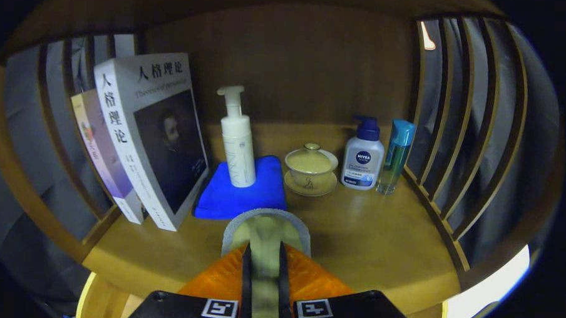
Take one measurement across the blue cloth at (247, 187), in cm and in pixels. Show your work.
Physical span ≈ 12.4 cm
Endpoints: (202, 194), (282, 182)
Apparent span = √((282 - 202)² + (194 - 182)²) = 81 px
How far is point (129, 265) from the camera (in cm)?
19.5
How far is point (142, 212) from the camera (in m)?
0.271
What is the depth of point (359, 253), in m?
0.209
